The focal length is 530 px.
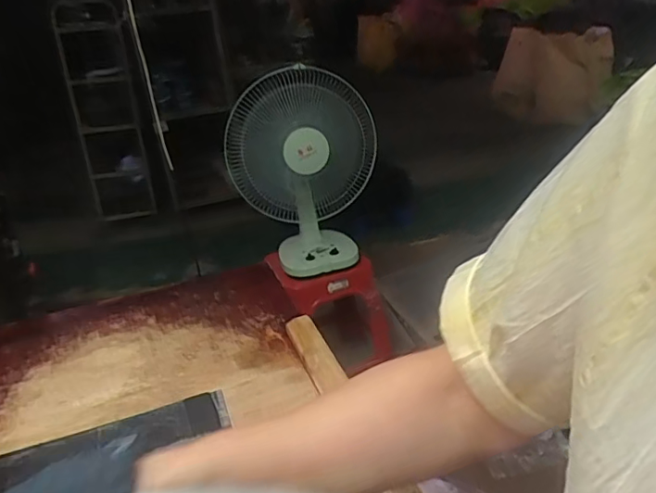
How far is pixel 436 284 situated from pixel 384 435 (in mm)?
2358

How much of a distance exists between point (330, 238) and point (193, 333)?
0.99 meters

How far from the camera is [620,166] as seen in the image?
22.0cm

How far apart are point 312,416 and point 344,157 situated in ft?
3.95

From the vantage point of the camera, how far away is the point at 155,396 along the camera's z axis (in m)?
0.64

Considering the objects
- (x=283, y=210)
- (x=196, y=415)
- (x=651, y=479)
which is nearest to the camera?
(x=651, y=479)

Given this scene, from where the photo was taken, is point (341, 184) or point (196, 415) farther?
point (341, 184)

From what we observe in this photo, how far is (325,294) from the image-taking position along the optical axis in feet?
5.15

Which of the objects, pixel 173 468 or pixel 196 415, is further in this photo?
pixel 196 415

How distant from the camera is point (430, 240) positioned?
2623 millimetres

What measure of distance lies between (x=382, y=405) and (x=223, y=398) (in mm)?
328

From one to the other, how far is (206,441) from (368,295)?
1.33 meters

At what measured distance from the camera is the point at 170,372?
67.1cm

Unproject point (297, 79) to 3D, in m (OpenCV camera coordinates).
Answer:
(-0.075, -0.416, 1.313)

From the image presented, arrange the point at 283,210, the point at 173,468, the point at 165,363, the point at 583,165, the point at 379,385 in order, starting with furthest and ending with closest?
the point at 283,210
the point at 165,363
the point at 379,385
the point at 173,468
the point at 583,165

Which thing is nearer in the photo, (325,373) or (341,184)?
(325,373)

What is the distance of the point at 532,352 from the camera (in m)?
0.27

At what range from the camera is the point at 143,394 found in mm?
640

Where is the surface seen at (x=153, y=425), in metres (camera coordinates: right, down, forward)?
(-0.193, 0.198, 0.584)

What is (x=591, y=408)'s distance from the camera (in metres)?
0.22

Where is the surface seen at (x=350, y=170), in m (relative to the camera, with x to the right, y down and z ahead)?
(0.065, -0.217, 1.519)

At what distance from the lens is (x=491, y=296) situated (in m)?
0.30

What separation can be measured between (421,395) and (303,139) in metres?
1.11
